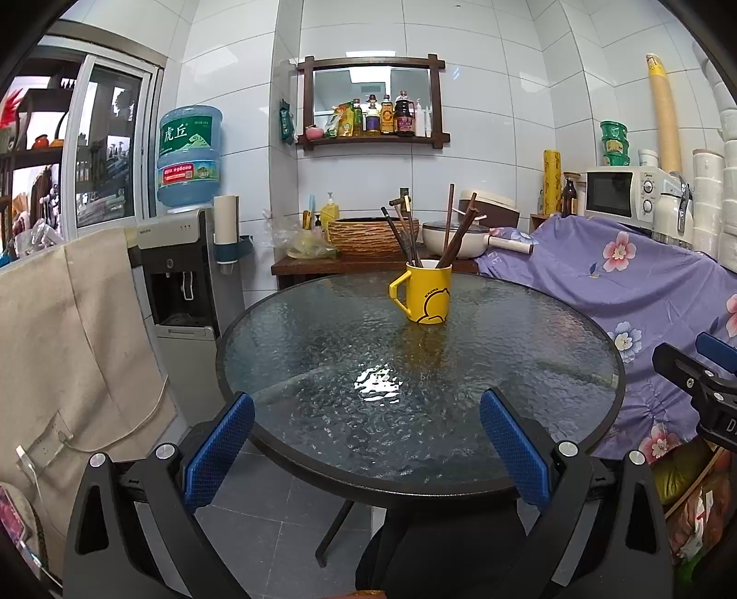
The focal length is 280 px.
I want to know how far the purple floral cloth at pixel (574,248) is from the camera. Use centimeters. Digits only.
93.0

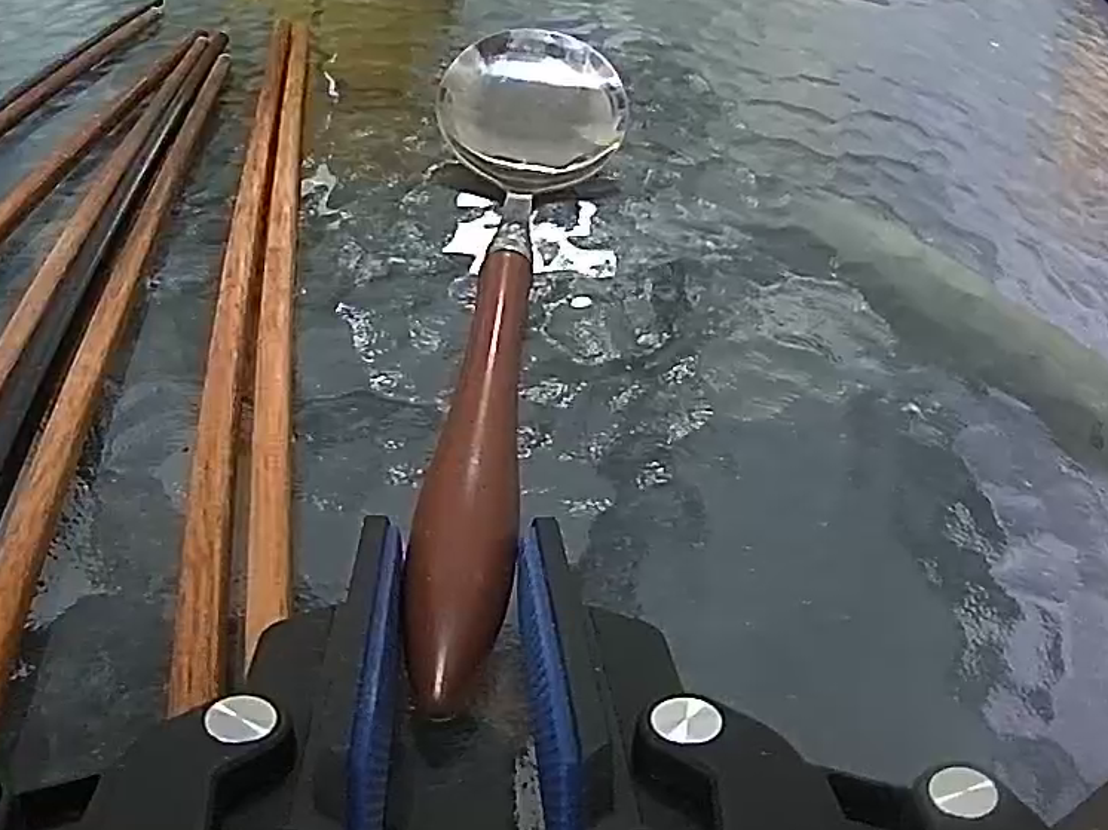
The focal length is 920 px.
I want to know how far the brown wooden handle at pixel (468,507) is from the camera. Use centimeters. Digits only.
13.2

